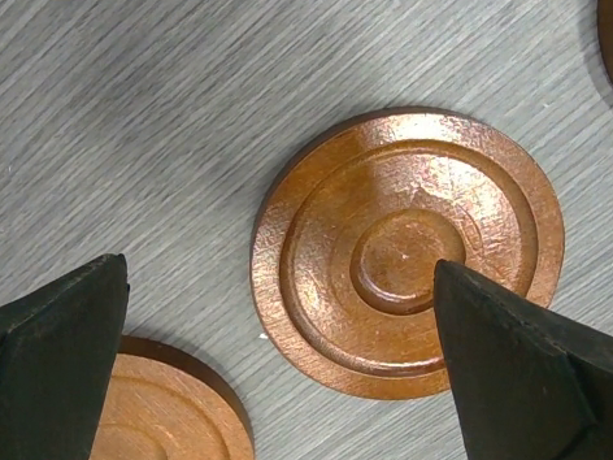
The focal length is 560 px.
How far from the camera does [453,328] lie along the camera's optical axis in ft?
0.442

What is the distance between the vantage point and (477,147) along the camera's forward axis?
182mm

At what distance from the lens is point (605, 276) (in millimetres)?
216

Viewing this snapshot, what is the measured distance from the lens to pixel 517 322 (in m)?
0.099

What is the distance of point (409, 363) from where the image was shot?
0.699ft

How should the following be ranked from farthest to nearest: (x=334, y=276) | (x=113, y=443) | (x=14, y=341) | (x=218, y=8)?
(x=113, y=443) → (x=334, y=276) → (x=218, y=8) → (x=14, y=341)

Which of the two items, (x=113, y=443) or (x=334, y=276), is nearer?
(x=334, y=276)

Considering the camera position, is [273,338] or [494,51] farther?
[273,338]

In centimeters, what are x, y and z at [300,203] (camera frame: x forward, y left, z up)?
(18.5, 0.2, 0.9)

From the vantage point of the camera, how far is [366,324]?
0.207m

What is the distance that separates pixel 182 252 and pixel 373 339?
3.00 inches

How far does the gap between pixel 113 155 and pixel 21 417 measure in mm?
108

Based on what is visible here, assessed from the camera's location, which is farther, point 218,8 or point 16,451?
point 218,8

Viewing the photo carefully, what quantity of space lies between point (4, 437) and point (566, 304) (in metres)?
0.198

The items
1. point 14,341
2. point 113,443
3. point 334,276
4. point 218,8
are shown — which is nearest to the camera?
point 14,341

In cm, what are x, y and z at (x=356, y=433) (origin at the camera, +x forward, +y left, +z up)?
(23.6, -2.0, -8.4)

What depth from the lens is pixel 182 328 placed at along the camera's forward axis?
0.690 feet

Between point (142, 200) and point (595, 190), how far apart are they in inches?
6.29

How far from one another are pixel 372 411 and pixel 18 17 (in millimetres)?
192

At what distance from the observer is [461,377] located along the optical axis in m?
0.129

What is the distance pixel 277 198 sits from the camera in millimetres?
183

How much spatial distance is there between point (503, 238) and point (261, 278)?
0.279ft

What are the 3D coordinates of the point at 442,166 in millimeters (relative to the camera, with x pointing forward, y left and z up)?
(185, -44, 21)
